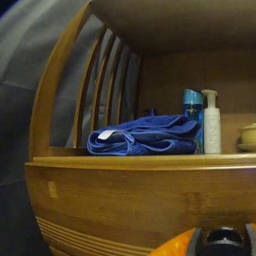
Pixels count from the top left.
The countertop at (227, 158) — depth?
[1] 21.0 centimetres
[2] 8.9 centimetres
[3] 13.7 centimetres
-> 3
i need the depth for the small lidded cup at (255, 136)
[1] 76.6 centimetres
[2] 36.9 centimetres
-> 2
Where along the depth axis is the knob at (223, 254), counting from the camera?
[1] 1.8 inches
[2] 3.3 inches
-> 2
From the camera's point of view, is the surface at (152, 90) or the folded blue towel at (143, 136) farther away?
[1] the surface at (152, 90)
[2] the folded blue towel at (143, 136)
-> 1
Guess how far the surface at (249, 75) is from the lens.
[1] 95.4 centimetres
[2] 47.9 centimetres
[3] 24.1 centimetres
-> 2
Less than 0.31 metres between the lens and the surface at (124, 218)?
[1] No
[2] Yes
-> 2
